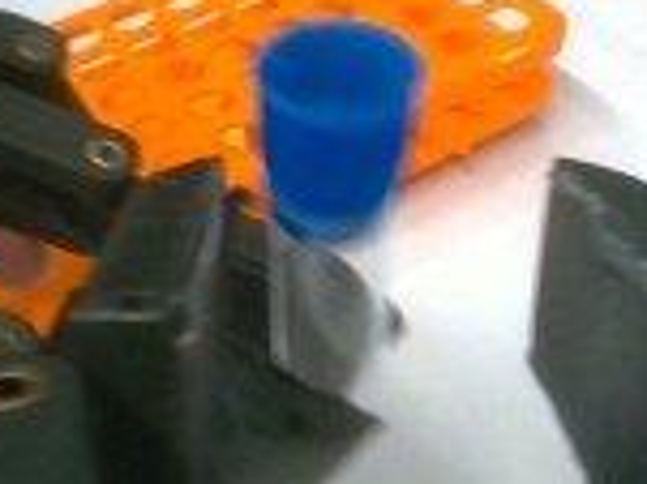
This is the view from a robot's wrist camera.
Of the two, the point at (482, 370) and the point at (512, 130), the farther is the point at (512, 130).
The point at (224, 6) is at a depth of 361 mm.
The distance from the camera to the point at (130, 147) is 146 mm.
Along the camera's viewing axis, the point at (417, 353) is 303 mm out.
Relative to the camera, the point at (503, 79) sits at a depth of 334 mm.
